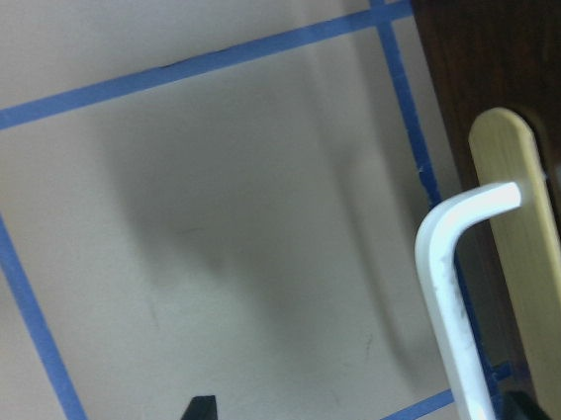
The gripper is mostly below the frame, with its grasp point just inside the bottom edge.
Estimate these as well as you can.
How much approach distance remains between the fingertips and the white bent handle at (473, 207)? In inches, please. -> Around 0.7 in forward.
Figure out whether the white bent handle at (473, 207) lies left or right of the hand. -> Easy: right.
